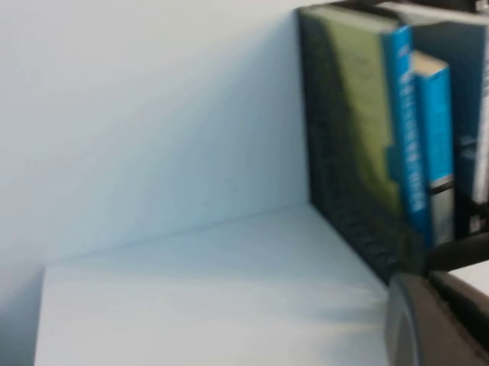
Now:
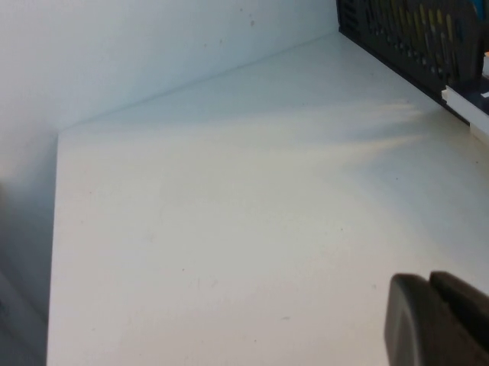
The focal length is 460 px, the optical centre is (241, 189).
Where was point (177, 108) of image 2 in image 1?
[161, 257]
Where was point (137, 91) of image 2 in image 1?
[126, 235]
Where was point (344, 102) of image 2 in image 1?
[311, 277]
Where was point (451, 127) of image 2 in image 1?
hidden
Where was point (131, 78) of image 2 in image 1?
[123, 224]
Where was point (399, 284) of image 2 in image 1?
on the gripper
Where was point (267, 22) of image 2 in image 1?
[250, 189]
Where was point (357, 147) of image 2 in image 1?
[321, 328]
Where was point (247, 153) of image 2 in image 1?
[222, 318]
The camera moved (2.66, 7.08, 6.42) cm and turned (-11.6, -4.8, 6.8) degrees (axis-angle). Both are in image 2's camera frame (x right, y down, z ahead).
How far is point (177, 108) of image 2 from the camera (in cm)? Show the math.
Same point in image 1: (161, 257)
Lens distortion: small
With the camera's turn undone = (161, 257) rotated by (11.6, 4.8, -6.8) degrees = (204, 170)
Shift in y = 170 - 108 = 62 px
Pixels from centre = 170 - 189 = -19 px
Depth = (focal length * move down - pixels from centre * move ahead) / shift = (460 * 7.08 - (-19) * 6.42) / 62 = (3256.8 - (-121.98)) / 62 = 3378.78 / 62 = 54.5 cm
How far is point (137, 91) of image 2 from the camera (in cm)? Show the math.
Same point in image 1: (126, 235)
Lens distortion: small
With the camera's turn undone = (126, 235) rotated by (11.6, 4.8, -6.8) degrees = (167, 153)
Shift in y = 153 - 91 = 62 px
Pixels from centre = 153 - 189 = -36 px
Depth = (focal length * move down - pixels from centre * move ahead) / shift = (460 * 7.08 - (-36) * 6.42) / 62 = (3256.8 - (-231.12)) / 62 = 3487.92 / 62 = 56.3 cm
